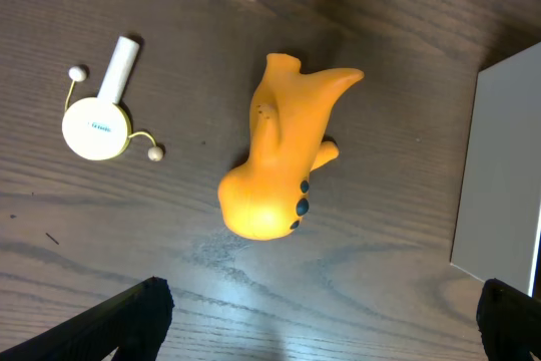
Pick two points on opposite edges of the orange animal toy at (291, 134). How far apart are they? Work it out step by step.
True span ≈ 12.9 cm
Opposite edges: (253, 239), (314, 73)
Span in the image = sqrt((314 - 253)^2 + (239 - 73)^2) = 177 px
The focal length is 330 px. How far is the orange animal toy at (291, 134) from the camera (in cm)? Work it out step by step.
Depth = focal length * true span / span in the image = 330 * 12.9 / 177 = 24.1 cm
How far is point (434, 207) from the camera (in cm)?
31.1
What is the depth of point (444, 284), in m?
0.32
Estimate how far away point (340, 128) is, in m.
0.30
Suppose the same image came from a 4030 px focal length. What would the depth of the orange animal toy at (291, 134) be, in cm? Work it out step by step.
Depth = focal length * true span / span in the image = 4030 * 12.9 / 177 = 293.7 cm
